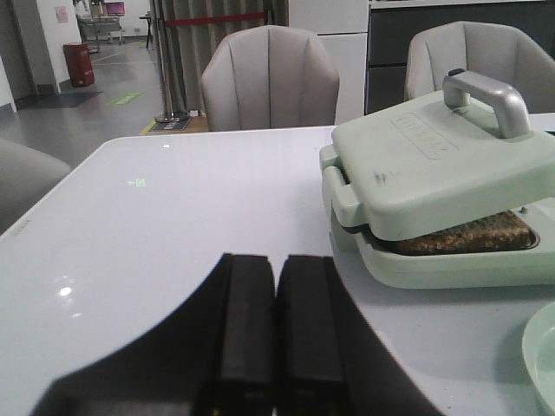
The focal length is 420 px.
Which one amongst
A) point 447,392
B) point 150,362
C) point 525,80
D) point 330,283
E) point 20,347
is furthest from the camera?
point 525,80

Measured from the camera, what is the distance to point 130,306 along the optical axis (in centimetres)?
40.0

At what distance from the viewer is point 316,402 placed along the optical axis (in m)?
0.07

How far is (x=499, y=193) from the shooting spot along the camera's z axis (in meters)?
0.33

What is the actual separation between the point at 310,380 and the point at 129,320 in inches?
13.86

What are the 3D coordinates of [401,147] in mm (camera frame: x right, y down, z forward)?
(121, -40, 419)

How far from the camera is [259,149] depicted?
2.612 feet

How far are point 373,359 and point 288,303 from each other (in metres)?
0.02

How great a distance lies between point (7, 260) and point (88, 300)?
0.479 feet

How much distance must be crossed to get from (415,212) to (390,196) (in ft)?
0.08

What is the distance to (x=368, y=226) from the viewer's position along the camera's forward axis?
0.37 metres

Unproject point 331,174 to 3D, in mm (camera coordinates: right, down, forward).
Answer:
(59, -16, 468)

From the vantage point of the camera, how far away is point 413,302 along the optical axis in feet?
1.25

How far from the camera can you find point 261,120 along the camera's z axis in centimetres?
162.3

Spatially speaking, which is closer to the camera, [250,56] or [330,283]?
[330,283]

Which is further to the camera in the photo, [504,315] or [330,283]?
[504,315]

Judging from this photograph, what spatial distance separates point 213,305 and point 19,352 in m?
0.35

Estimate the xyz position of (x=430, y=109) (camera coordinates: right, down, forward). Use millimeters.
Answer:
(173, -90, 486)

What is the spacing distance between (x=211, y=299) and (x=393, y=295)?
33.1 cm

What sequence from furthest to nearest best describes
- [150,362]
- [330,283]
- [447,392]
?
[447,392]
[330,283]
[150,362]

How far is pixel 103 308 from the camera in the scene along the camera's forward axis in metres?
0.40

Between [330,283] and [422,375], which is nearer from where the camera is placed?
[330,283]

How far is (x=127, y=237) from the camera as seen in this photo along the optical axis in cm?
51.9
